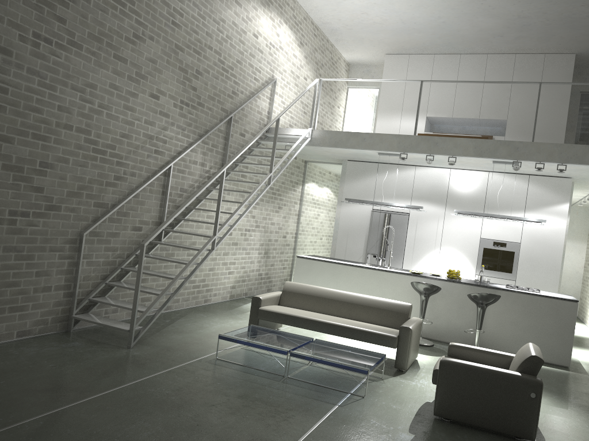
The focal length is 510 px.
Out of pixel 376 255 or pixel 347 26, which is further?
pixel 347 26

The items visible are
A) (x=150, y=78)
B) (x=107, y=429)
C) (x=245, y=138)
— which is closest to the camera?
(x=107, y=429)

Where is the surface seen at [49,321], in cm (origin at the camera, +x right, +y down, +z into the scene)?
(-266, 110, 554)

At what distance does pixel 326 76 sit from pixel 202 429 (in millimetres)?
10134

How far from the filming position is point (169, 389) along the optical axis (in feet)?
14.4

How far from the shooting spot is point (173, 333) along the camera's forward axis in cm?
628

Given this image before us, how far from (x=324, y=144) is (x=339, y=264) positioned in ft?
7.36

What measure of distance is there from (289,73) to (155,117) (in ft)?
14.3

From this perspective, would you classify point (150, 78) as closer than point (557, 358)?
Yes

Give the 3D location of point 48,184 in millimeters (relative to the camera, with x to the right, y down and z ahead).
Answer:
(-2561, -380, 5313)

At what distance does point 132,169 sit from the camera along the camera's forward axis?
645 centimetres

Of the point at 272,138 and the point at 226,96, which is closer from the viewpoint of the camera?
the point at 226,96

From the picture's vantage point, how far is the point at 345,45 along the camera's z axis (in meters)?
12.5

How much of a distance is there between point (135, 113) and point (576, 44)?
9229 mm

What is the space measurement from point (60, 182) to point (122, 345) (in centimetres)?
188

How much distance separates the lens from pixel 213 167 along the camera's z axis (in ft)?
26.9

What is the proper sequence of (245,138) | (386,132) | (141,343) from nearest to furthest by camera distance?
1. (141,343)
2. (245,138)
3. (386,132)

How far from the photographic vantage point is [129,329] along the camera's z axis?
214 inches

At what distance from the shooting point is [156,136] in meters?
6.80

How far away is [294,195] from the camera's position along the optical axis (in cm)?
1138

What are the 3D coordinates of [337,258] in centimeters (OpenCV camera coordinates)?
(81, 72, 961)

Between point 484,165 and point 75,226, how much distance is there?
6.76 meters

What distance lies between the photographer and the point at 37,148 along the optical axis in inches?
202
